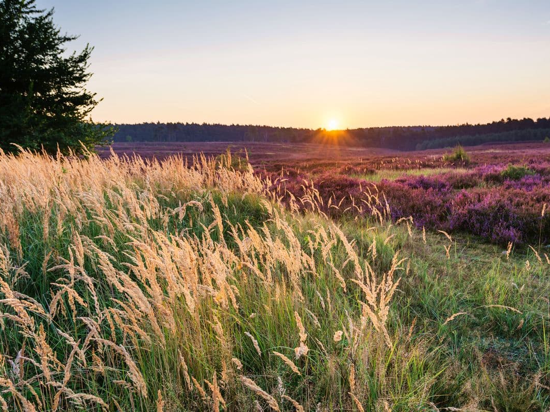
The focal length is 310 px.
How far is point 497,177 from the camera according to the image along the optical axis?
1020cm

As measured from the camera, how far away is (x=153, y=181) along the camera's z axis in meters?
6.62

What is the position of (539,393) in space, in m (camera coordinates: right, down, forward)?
(1.76, 1.24, 2.00)

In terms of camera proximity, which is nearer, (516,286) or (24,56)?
(516,286)

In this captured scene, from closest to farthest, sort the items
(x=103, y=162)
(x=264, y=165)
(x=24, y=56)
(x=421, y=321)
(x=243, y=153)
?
1. (x=421, y=321)
2. (x=103, y=162)
3. (x=24, y=56)
4. (x=264, y=165)
5. (x=243, y=153)

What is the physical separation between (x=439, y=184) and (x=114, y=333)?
10061 mm

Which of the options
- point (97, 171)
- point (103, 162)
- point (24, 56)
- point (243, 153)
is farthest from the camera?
point (243, 153)

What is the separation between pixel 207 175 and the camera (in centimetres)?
941

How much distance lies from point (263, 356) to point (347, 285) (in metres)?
1.38

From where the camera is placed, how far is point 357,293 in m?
2.87

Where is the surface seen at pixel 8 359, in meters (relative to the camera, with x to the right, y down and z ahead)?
(-1.78, 1.03, 2.09)

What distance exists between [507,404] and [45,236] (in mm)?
3793

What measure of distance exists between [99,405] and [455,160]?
19.8 m

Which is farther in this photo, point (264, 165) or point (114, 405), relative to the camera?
point (264, 165)

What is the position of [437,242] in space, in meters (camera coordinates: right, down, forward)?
(3.01, 0.68, 5.61)

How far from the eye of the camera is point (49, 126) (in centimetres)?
1592

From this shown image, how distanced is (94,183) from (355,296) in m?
4.21

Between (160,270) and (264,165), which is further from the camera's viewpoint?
(264,165)

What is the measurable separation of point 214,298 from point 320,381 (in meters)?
0.81

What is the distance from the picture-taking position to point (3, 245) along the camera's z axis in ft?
10.2

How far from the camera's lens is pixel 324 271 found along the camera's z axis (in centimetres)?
353

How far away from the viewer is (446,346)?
96.9 inches

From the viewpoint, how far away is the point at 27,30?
15.4 m
